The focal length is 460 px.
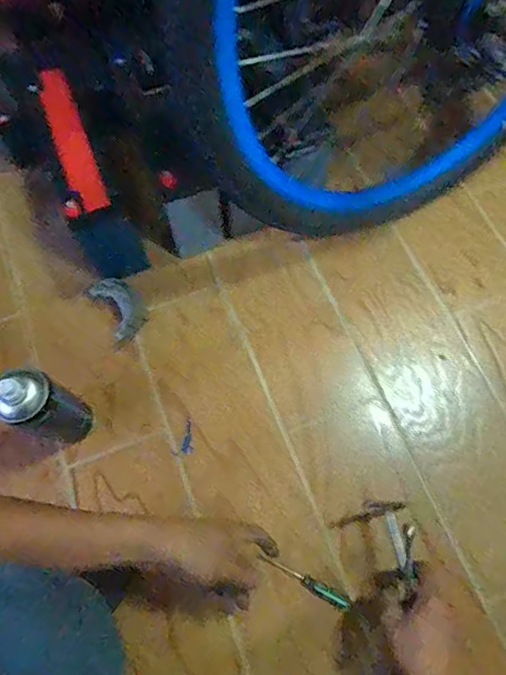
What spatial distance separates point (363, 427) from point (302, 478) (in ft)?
0.370

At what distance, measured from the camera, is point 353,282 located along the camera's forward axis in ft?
2.407

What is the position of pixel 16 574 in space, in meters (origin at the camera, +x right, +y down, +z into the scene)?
(-0.187, 0.188, 0.367)

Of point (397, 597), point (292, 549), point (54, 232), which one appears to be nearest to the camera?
point (397, 597)

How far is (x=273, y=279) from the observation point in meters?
0.746

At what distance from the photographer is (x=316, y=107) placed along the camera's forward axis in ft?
1.904

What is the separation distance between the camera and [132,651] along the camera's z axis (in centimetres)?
55.9

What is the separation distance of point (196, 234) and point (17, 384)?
14.29 inches

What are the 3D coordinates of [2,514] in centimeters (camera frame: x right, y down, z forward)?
(-20.0, 14.1, 36.8)

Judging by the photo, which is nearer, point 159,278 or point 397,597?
point 397,597

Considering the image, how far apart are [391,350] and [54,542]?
51.0cm

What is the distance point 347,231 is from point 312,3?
35.7 centimetres

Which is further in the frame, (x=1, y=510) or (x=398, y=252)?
(x=398, y=252)

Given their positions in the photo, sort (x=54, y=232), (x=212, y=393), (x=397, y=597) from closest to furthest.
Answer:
1. (x=397, y=597)
2. (x=212, y=393)
3. (x=54, y=232)

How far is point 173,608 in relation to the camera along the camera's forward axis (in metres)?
0.578

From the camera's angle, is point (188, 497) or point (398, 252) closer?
point (188, 497)

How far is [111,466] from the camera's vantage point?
2.125ft

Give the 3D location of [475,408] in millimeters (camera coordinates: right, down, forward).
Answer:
(315, 101, 656)

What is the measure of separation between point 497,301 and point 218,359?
0.456 meters

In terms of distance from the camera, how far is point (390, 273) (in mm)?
741

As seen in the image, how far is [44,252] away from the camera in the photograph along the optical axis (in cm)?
76.2

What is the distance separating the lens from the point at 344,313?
0.718 metres

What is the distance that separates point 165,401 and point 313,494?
25.0 centimetres
